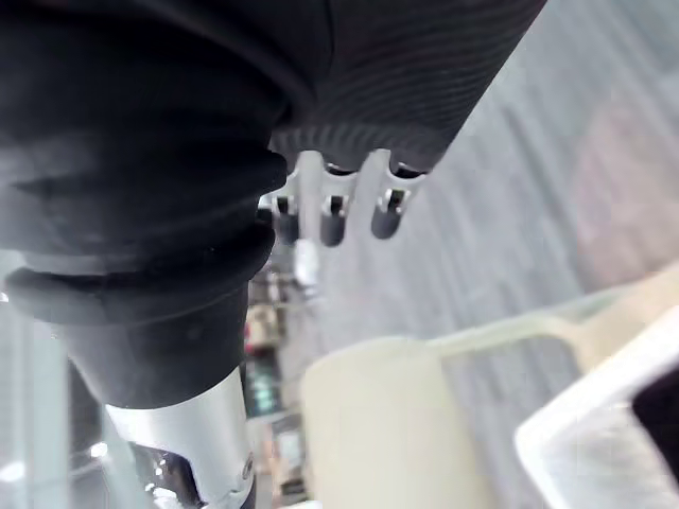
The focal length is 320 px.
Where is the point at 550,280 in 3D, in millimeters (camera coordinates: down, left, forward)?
(36, -592, 854)

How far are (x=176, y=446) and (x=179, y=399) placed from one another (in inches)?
0.48

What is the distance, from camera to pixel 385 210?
0.165 metres

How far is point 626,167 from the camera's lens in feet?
2.285

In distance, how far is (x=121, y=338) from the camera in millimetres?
53

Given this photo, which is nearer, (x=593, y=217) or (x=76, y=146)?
(x=76, y=146)

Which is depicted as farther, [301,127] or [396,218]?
[396,218]

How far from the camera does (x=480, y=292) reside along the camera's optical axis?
104.5 cm

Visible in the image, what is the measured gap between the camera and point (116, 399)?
6.1 cm

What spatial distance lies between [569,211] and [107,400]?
995 millimetres

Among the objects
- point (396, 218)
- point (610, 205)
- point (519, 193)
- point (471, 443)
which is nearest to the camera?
point (396, 218)

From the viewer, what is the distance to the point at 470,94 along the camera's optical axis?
0.074m

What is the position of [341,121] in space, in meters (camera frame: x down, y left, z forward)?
(-0.033, -0.003, 0.072)

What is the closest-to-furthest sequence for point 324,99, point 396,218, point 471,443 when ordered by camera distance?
point 324,99
point 396,218
point 471,443

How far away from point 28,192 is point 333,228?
0.469 feet

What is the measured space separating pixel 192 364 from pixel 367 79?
6.3 centimetres

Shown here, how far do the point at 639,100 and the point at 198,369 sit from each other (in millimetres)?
981

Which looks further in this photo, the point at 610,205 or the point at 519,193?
the point at 519,193

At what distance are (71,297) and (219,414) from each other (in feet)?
0.126

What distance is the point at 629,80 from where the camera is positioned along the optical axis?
0.667 meters

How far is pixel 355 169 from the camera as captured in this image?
0.378 ft

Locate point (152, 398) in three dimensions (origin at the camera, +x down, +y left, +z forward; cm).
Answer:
(2.5, 3.4, 6.1)

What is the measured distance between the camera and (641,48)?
636 mm
